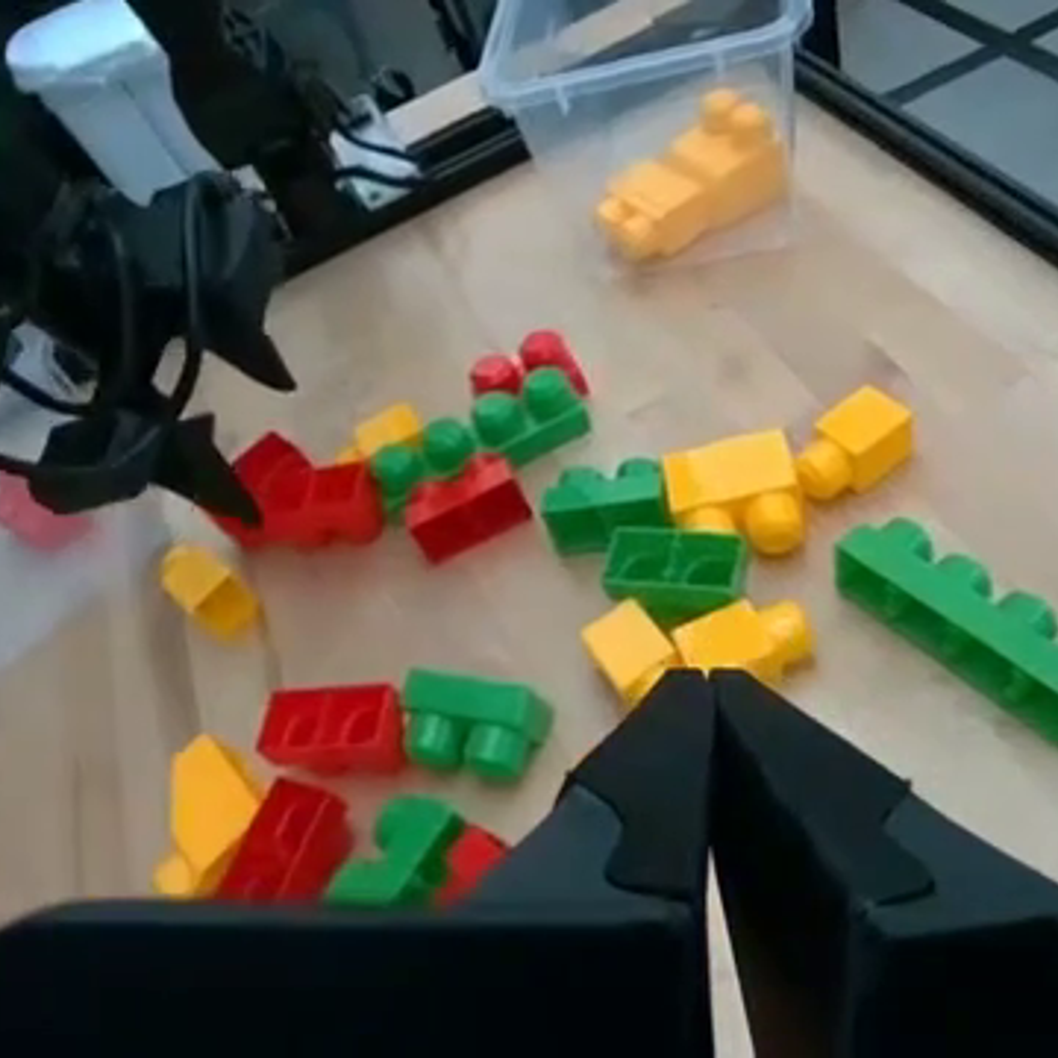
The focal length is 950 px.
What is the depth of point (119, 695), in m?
0.525
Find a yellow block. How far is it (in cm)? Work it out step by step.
Location: (856, 454)
Edges: (808, 493), (897, 404)
Size in pixels = √((897 - 808)² + (493 - 404)²) = 126 px
Actual size ≈ 6.2 cm
Depth = focal length × actual size / size in pixels = 950 × 6.2 / 126 = 46.7 cm
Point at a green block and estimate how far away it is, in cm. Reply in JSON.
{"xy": [1050, 680], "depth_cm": 36.6}
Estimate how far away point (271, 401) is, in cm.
65.3
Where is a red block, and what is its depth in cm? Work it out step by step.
Location: (333, 724)
Edges: (263, 730), (404, 730)
Size in pixels = 404 - 263 = 141 px
Actual size ≈ 6.8 cm
Depth = focal length × actual size / size in pixels = 950 × 6.8 / 141 = 45.8 cm
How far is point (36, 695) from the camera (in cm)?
54.1
